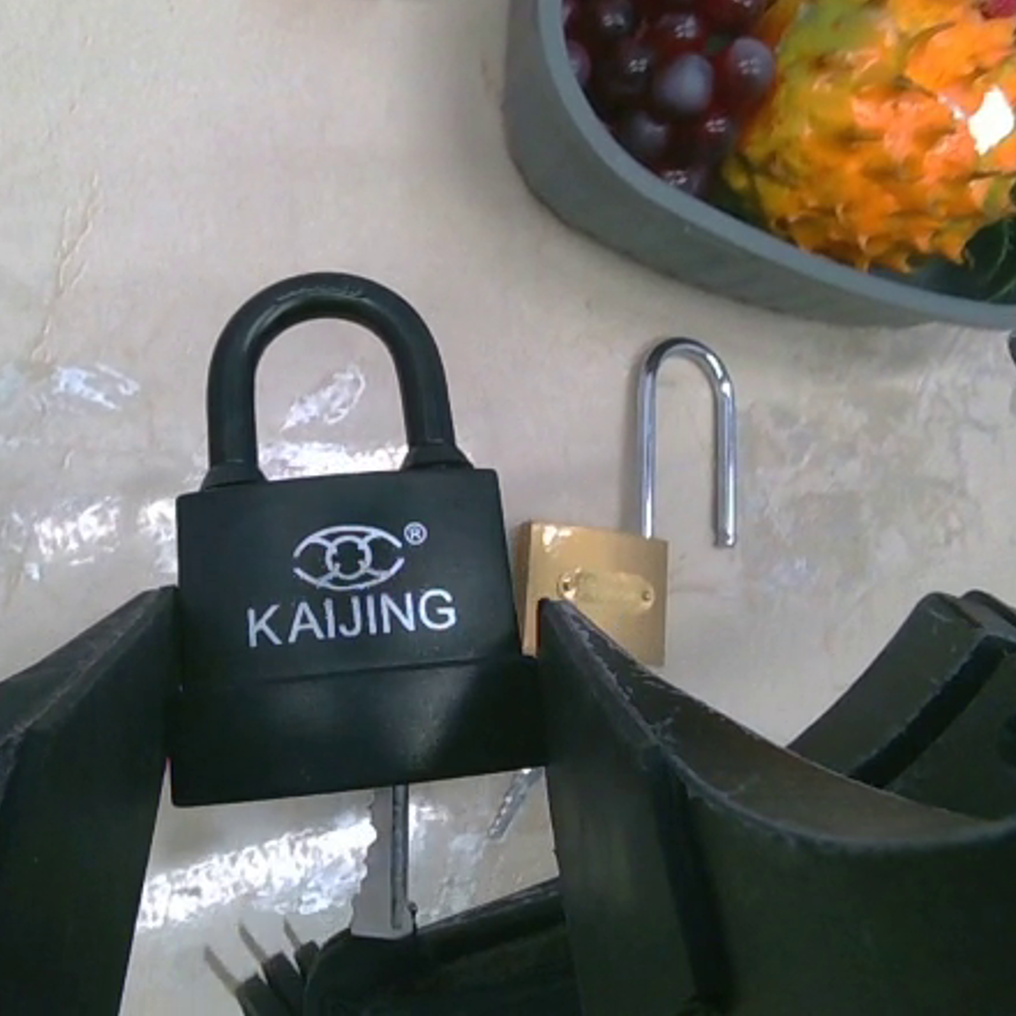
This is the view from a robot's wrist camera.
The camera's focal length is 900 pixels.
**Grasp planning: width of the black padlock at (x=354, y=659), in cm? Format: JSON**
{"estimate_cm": 5.1}

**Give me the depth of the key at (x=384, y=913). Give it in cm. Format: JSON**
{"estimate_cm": 14.9}

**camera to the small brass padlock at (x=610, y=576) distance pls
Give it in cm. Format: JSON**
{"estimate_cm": 31.1}

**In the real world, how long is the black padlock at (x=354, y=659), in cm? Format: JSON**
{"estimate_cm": 8.4}

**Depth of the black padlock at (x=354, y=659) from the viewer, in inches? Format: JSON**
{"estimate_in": 5.2}

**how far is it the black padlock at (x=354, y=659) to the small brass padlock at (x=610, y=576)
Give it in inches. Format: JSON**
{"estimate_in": 7.7}

